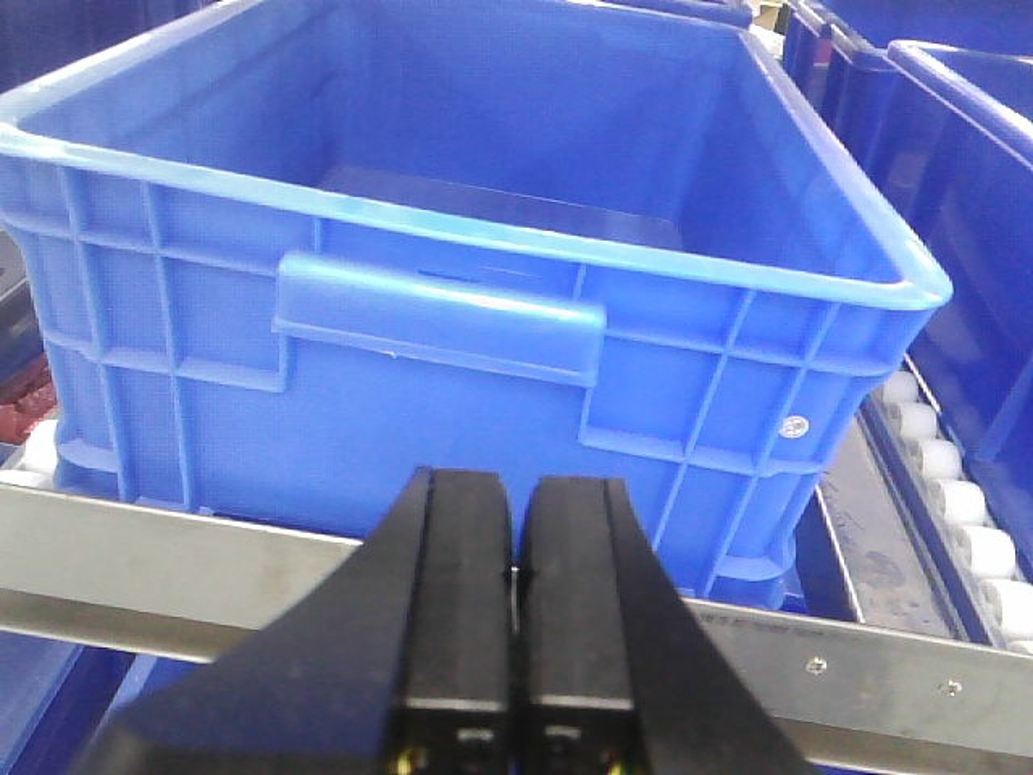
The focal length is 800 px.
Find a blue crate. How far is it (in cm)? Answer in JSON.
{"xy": [452, 259], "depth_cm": 25.6}
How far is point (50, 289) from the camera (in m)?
0.29
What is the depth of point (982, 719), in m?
0.34
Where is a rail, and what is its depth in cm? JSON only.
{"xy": [904, 662], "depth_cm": 32.6}
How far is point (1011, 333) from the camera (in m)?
0.45
